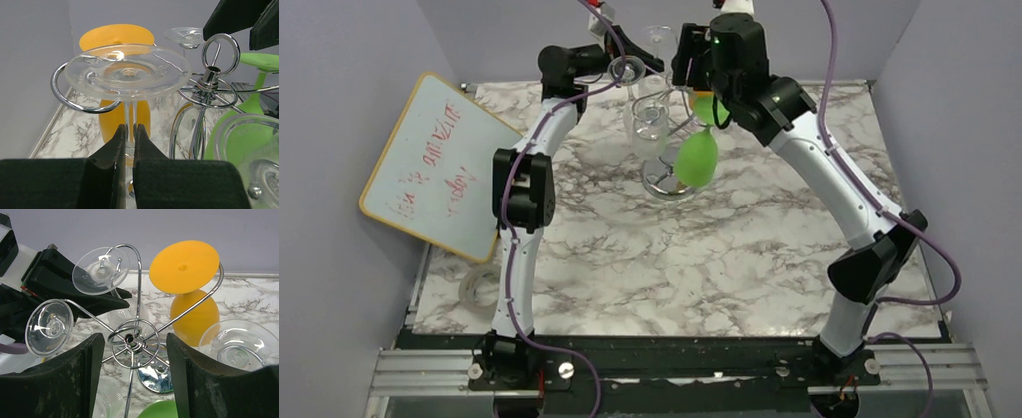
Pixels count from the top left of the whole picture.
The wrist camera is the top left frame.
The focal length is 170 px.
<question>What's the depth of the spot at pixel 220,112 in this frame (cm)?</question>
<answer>65.8 centimetres</answer>
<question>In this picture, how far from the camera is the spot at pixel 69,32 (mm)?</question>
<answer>664 millimetres</answer>
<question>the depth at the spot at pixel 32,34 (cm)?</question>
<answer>42.1 centimetres</answer>
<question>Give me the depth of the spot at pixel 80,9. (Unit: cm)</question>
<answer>63.5 centimetres</answer>
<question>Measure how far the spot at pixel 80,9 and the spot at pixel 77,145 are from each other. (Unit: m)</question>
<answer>0.502 metres</answer>
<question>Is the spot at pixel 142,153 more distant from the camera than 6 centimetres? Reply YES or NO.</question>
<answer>YES</answer>
